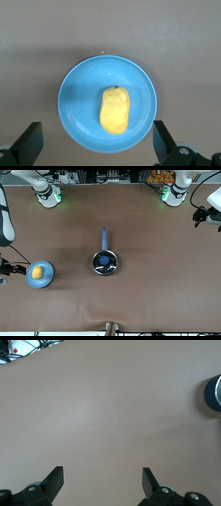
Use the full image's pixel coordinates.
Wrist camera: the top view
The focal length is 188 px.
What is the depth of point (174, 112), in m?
0.390
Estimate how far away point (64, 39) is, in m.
0.392
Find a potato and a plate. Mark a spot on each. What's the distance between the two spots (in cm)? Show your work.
Potato: pixel (115, 110), depth ≈ 33.9 cm
Plate: pixel (80, 94), depth ≈ 39.2 cm
Difference in the image plane ≈ 7.3 cm
Depth difference = 39.2 − 33.9 = 5.3 cm
Straight-line distance = √(difference in the image plane² + depth difference²) = √(7.3² + 5.3²) = 9.0 cm
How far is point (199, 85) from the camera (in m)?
0.385
